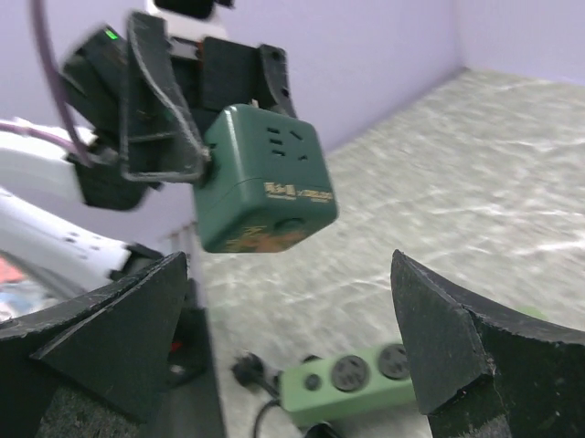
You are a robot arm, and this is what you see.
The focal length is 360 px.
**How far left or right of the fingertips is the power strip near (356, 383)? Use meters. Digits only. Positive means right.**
0.057

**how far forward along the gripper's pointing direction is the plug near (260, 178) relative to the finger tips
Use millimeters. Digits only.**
31

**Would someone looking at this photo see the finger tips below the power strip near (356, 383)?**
no

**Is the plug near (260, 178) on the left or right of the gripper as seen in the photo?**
left

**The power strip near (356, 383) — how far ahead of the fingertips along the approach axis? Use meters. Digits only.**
0.009

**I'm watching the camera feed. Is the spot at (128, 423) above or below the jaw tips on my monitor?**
below

